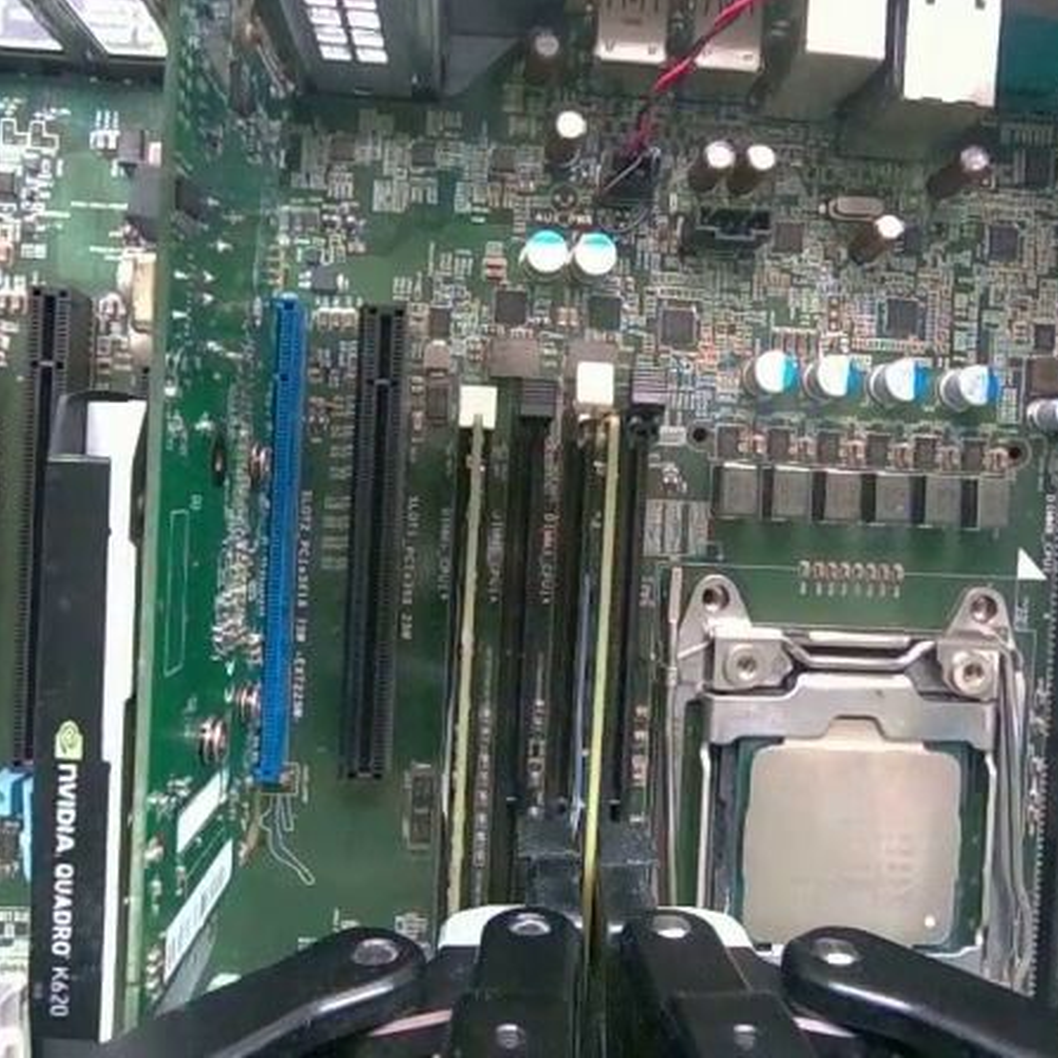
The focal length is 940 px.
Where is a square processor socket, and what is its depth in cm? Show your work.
Pixel: (855, 822)
Endpoints: (744, 830), (960, 834)
Span in the image = sqrt((960 - 744)^2 + (834 - 830)^2) = 216 px
Physical span: about 4.4 cm
Distance from the camera = focal length * physical span / span in the image = 940 * 4.4 / 216 = 19.1 cm
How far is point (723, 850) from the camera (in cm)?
18.4
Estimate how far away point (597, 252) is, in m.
0.18
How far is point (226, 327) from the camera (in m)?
0.14
